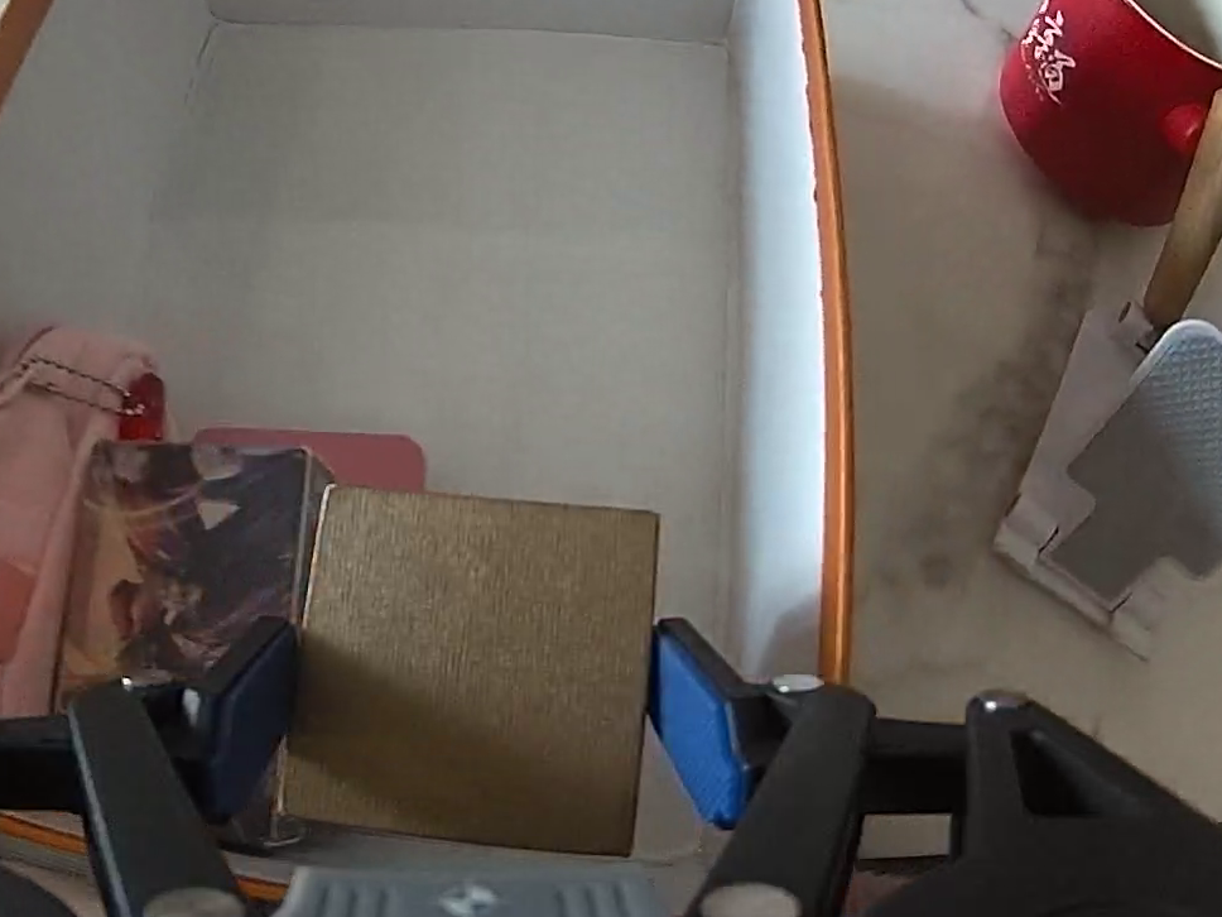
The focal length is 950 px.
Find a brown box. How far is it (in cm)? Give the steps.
Position in the image: (474, 632)
Edge pixels: (456, 842), (486, 498)
Apparent span = √((486 - 456)² + (842 - 498)²) = 345 px
True span ≈ 4.8 cm
Depth = focal length · true span / apparent span = 950 · 4.8 / 345 = 13.2 cm
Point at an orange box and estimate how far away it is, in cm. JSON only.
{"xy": [822, 169], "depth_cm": 19.4}
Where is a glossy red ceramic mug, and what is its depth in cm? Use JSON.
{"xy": [1122, 95], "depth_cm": 25.4}
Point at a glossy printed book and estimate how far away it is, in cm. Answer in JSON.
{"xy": [189, 560], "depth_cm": 20.5}
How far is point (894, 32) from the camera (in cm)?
34.9
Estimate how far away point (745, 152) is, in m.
0.302
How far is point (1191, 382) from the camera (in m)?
0.200
